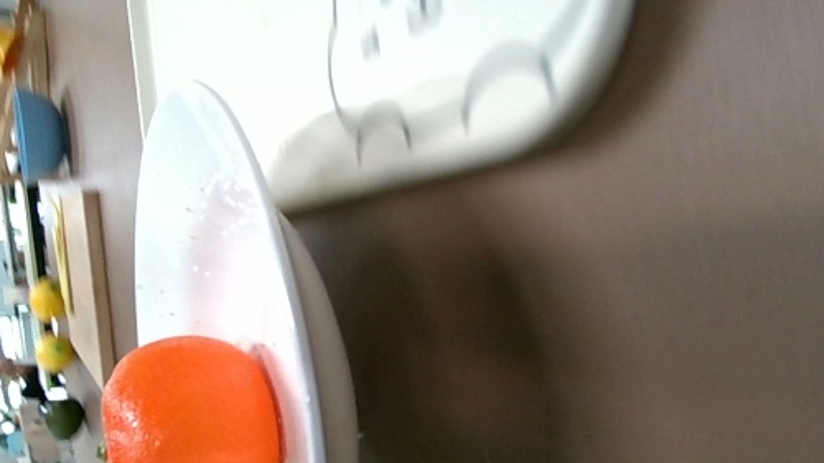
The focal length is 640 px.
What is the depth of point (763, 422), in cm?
11.1
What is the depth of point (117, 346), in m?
0.718
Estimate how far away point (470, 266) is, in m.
0.174
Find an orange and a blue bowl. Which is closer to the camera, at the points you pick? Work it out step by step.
Orange: pixel (188, 401), depth ≈ 20.6 cm
Blue bowl: pixel (38, 121), depth ≈ 88.7 cm
Comparison: 20.6 < 88.7
Answer: orange
